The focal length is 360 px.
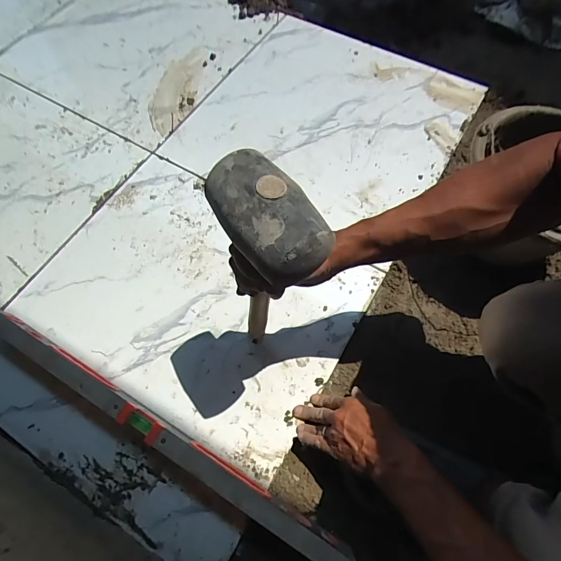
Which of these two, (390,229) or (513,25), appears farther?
(513,25)

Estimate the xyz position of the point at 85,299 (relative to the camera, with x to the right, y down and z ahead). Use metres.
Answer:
(-0.317, 0.030, 0.577)

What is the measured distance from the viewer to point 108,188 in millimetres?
668

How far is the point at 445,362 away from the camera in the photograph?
0.532 metres

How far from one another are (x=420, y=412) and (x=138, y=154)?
0.670 metres

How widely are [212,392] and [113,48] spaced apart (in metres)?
0.803

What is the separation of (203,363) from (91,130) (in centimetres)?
53.8

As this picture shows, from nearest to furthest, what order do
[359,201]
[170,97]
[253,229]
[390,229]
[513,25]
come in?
[253,229]
[390,229]
[359,201]
[170,97]
[513,25]

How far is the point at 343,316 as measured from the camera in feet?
1.835

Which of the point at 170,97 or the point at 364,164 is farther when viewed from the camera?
the point at 170,97

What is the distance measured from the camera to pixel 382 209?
637 mm

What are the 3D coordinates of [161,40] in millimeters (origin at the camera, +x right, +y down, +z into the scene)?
(-280, -563, 835)

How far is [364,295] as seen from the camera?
1.882ft

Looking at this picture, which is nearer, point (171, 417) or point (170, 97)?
point (171, 417)

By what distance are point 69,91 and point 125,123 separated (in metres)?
0.168

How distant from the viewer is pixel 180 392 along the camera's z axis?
1.696ft

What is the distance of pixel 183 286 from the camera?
0.585 meters

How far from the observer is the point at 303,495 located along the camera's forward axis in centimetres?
47.3

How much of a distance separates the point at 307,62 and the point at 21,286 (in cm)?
71.5

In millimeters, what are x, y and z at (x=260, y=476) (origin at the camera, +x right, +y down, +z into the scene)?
(-27, 262, 474)

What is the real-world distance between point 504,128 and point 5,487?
0.797 meters

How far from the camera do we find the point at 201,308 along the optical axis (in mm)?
567

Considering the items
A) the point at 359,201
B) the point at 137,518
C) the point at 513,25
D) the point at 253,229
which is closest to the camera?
the point at 253,229
